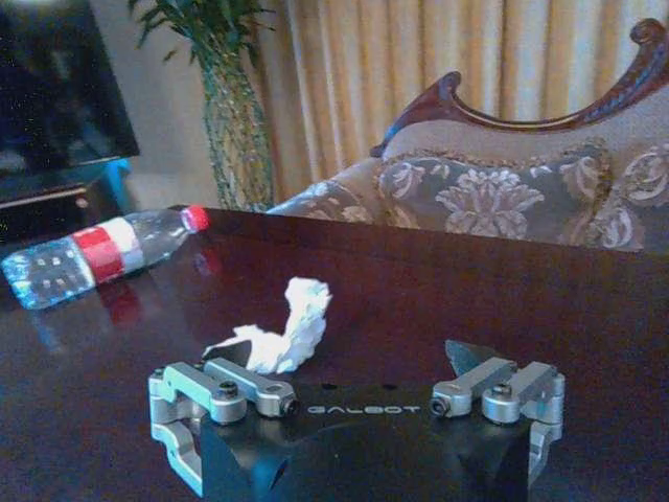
How far does the bottle at <59, 269> lie from the point of view of this shot?
A. 609 mm
B. 286 mm
C. 417 mm
D. 196 mm

C. 417 mm

Give the true size of the red label at <94, 241> along its longest axis.
A. 57 mm
B. 29 mm

A. 57 mm

Which is farther away in this picture, the red label at <94, 241> or the potted plant at <216, 26>?
A. the red label
B. the potted plant

B. the potted plant

